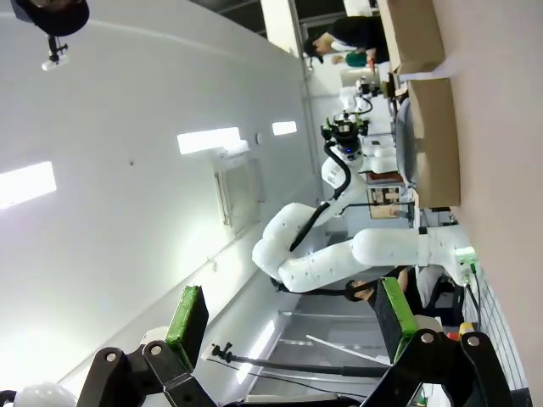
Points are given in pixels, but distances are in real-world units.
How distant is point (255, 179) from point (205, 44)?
5.601 ft

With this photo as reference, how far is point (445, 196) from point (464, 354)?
52.0 centimetres

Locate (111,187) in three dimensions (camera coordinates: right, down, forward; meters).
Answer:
(-1.070, -0.144, 1.878)

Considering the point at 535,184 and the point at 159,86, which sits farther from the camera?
the point at 159,86

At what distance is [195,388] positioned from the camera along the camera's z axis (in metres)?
0.08

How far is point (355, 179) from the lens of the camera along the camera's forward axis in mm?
1046

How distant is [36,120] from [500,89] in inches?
76.43

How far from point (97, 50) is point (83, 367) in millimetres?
2087

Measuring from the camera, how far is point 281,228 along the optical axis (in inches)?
41.43

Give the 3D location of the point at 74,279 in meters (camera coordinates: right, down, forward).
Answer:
(-1.194, 0.425, 1.575)

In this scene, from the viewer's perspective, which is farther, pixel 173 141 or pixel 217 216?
pixel 217 216

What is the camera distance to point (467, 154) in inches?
16.97

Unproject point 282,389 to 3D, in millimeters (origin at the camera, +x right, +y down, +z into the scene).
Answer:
(124, 1940, 2936)

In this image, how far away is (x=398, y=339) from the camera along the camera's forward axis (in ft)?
0.34

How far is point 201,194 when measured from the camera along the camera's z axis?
2.81 m

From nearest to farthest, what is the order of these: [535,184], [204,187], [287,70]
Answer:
[535,184]
[204,187]
[287,70]

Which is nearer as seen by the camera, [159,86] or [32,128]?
[32,128]

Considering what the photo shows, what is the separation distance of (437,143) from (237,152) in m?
3.01

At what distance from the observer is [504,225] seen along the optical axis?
0.919 ft

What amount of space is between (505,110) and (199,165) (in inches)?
107.54

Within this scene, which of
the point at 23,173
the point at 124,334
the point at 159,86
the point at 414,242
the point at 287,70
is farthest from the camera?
the point at 287,70

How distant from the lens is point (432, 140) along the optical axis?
497mm

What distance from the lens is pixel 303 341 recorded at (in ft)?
12.37
